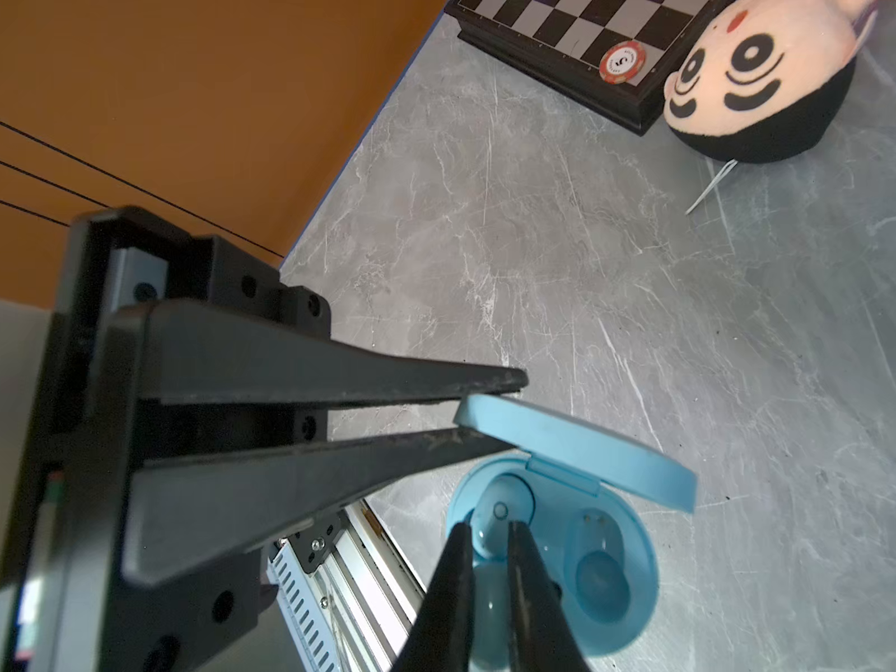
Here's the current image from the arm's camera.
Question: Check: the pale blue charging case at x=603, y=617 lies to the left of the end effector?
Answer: No

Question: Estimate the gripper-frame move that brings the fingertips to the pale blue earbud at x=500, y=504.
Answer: 0.004 metres to the right, 0.000 metres up, 0.010 metres forward

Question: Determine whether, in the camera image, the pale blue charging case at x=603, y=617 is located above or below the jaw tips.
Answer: Below

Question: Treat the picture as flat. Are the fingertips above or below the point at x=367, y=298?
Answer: Below

